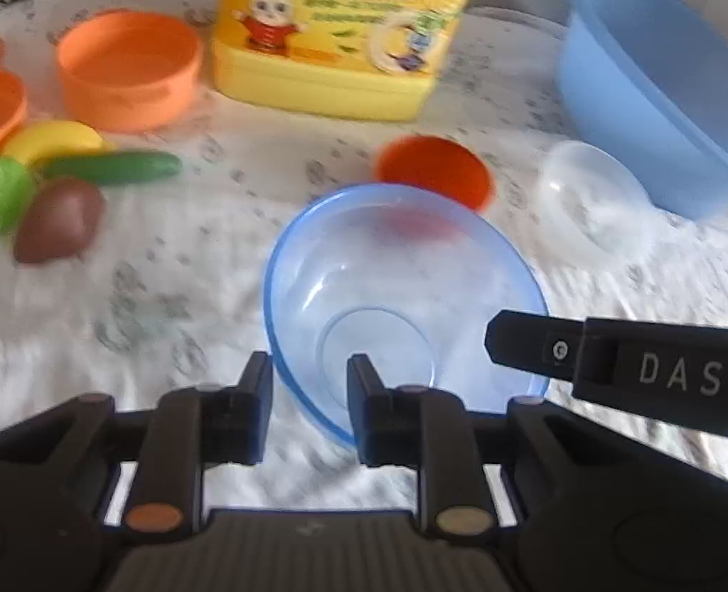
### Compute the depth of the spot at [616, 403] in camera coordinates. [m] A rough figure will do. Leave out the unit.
0.10

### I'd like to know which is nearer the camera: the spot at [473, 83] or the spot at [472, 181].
spot at [472, 181]

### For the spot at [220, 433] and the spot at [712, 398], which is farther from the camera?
spot at [220, 433]

